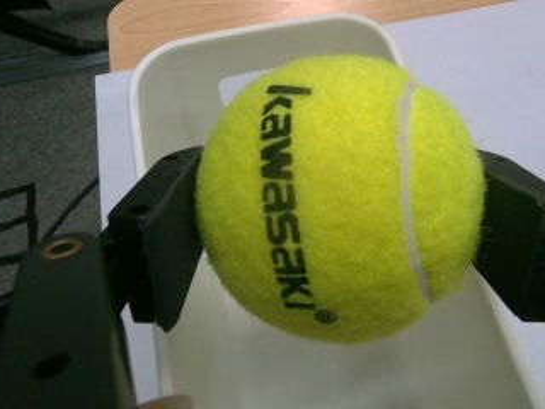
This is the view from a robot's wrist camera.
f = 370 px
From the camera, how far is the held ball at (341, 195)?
About 70 mm.
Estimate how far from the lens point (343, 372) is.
Maybe 181 mm.
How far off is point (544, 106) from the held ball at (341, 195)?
Just about 237 mm.
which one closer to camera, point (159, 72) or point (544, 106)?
Point (159, 72) is closer.
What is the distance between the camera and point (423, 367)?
170 mm, roughly.
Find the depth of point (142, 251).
Its depth is about 78 mm.
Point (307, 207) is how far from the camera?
Somewhere near 72 mm.
